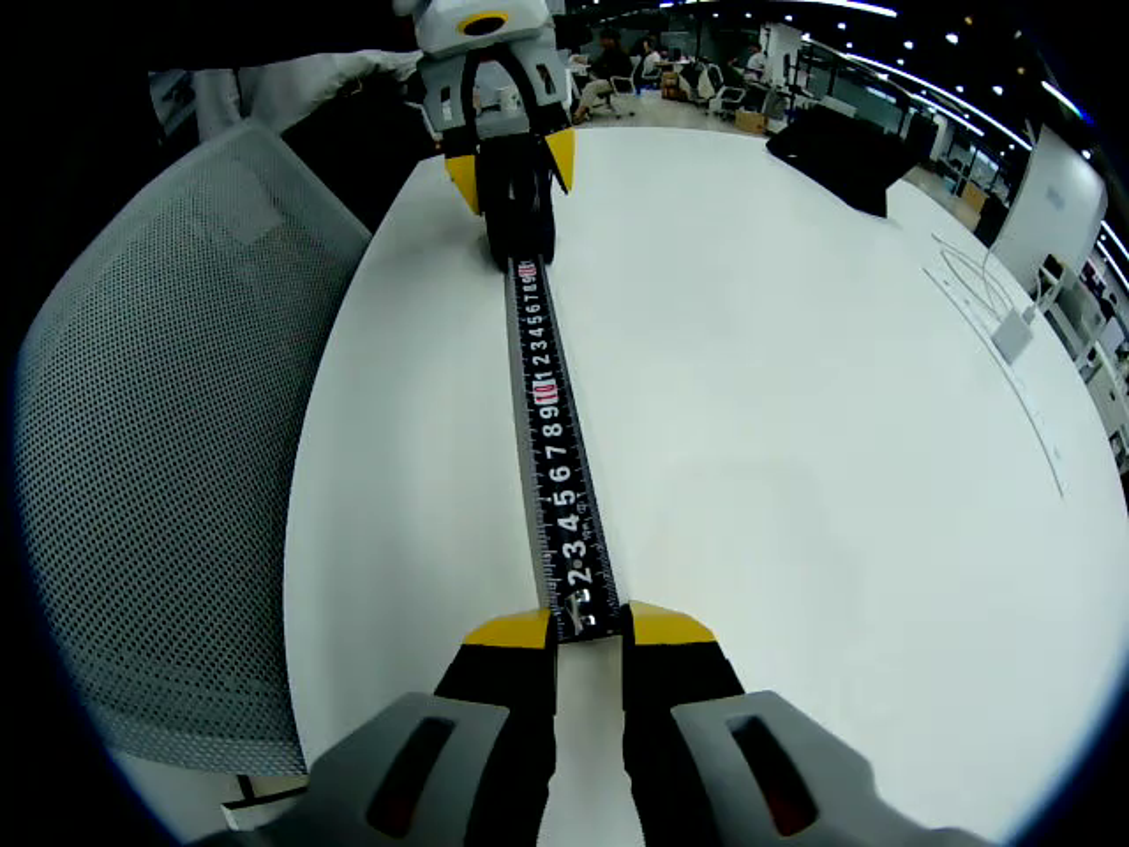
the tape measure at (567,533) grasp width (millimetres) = 26
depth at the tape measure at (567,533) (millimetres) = 134
